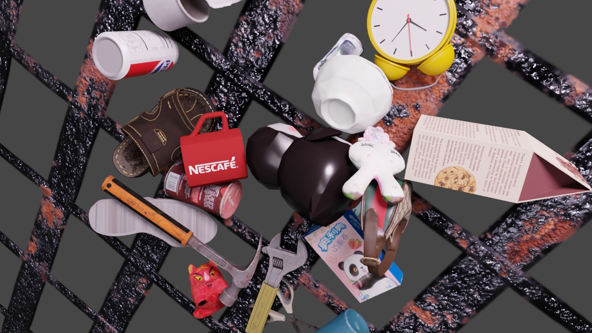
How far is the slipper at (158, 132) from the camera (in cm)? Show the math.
Edges: (116, 168), (209, 98)
True size parallel to the image plane ≈ 21.0 cm
Size in pixels = sqrt((209 - 116)^2 + (168 - 98)^2) = 116 px
Focal length ≈ 420 px
Depth = focal length * true size / size in pixels = 420 * 21.0 / 116 = 76.0 cm
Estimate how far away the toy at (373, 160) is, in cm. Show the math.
Edges: (382, 128), (382, 196)
True size parallel to the image plane ≈ 8.9 cm
Size in pixels = 196 - 128 = 68 px
Depth = focal length * true size / size in pixels = 420 * 8.9 / 68 = 55.0 cm
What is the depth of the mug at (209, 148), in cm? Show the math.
Edges: (206, 113), (218, 183)
True size parallel to the image plane ≈ 11.8 cm
Size in pixels = sqrt((218 - 206)^2 + (183 - 113)^2) = 71 px
Depth = focal length * true size / size in pixels = 420 * 11.8 / 71 = 69.8 cm
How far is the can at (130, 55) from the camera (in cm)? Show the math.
Edges: (92, 56), (178, 53)
True size parallel to the image plane ≈ 13.9 cm
Size in pixels = sqrt((178 - 92)^2 + (56 - 53)^2) = 86 px
Depth = focal length * true size / size in pixels = 420 * 13.9 / 86 = 67.9 cm
